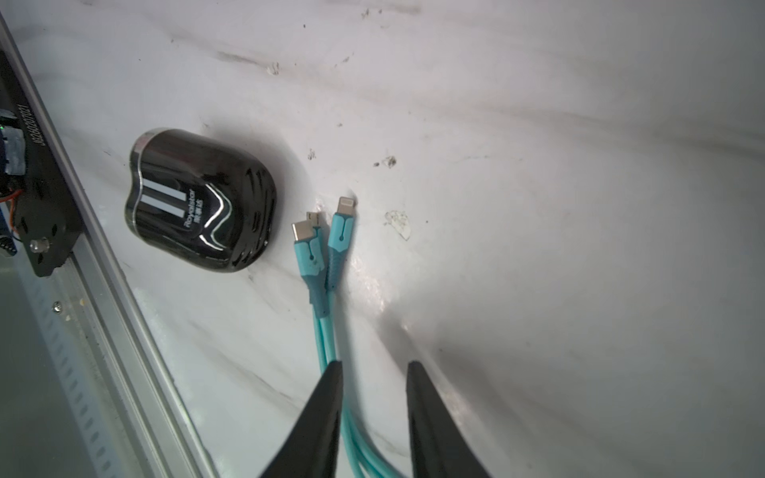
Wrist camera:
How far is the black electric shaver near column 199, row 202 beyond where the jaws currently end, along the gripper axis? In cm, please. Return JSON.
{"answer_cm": 4.2}
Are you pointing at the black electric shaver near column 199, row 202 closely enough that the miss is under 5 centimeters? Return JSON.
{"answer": false}
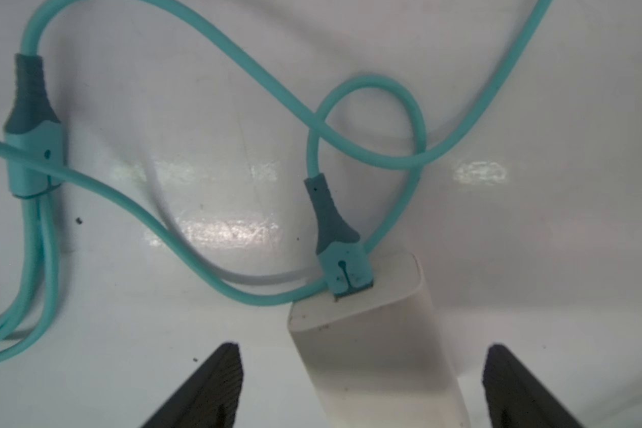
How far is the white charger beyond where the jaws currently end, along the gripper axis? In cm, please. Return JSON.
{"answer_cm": 0.6}
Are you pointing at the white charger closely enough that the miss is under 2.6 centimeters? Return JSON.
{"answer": true}
